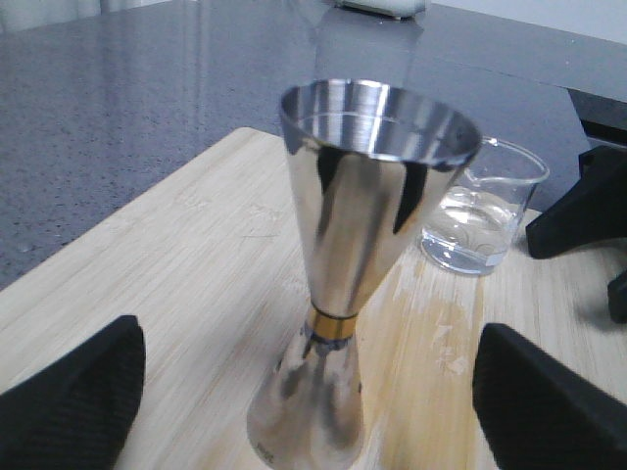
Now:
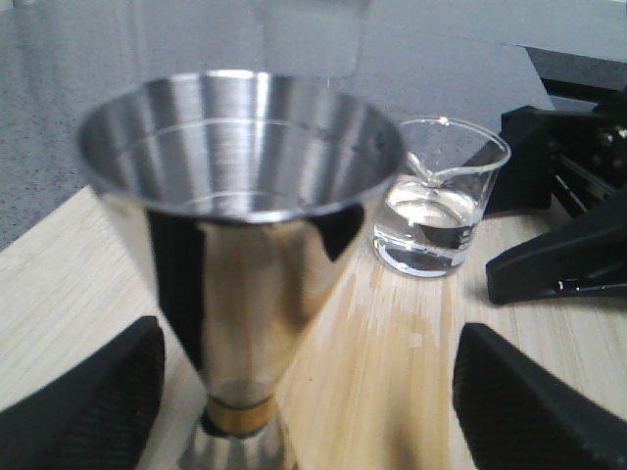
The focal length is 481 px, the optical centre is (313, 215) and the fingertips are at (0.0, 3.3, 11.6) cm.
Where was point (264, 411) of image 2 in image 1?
[349, 327]
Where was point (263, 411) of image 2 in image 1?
[349, 326]
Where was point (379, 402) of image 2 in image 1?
[418, 365]
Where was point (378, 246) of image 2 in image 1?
[424, 245]
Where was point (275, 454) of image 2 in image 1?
[351, 369]
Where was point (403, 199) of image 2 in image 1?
[451, 205]
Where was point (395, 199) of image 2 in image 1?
[445, 204]
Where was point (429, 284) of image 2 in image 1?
[465, 280]
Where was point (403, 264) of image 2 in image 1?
[444, 261]
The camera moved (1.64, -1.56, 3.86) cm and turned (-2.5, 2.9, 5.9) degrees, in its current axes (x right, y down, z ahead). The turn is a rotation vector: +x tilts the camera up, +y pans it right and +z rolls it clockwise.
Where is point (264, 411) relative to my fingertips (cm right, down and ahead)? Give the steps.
Same point in image 1: (349, 327)
Lens distortion: small
Without the rotation = (349, 327) rotated by (2.5, -2.9, -5.9) degrees = (335, 302)
Disparity in y = 302 − 411 = -109 px
Pixels from centre = 302 − 215 = 87 px
Depth = (focal length × move down − pixels from centre × move ahead) ÷ disparity = (481 × (-1.56) − 87 × 3.86) ÷ (-109) = (-750.36 − 335.82) ÷ (-109) = -1086.18 ÷ (-109) = 10.0 cm
Right of the camera = (x − centre x) × depth ÷ focal length = (264 − 313) × 10.0 ÷ 481 = -1.0 cm
Down from the camera = (y − centre y) × depth ÷ focal length = (411 − 215) × 10.0 ÷ 481 = 4.1 cm
Offset = (right, down, depth) − fingertips = (-1.0, 4.1, 10.0) − (0.0, 3.3, 11.6) = (-1.0, 0.8, -1.6) cm
If I closed now, would that point be between the fingertips? yes
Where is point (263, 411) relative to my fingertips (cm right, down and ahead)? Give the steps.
Same point in image 1: (349, 326)
Lens distortion: small
Without the rotation = (349, 326) rotated by (2.5, -2.9, -5.9) degrees = (334, 301)
Disparity in y = 301 − 411 = -110 px
Pixels from centre = 301 − 215 = 86 px
Depth = (focal length × move down − pixels from centre × move ahead) ÷ disparity = (481 × (-1.56) − 86 × 3.86) ÷ (-110) = (-750.36 − 331.96) ÷ (-110) = -1082.32 ÷ (-110) = 9.8 cm
Right of the camera = (x − centre x) × depth ÷ focal length = (263 − 313) × 9.8 ÷ 481 = -1.0 cm
Down from the camera = (y − centre y) × depth ÷ focal length = (411 − 215) × 9.8 ÷ 481 = 4.0 cm
Offset = (right, down, depth) − fingertips = (-1.0, 4.0, 9.8) − (0.0, 3.3, 11.6) = (-1.0, 0.7, -1.8) cm
If I closed now, would that point be between the fingertips? yes
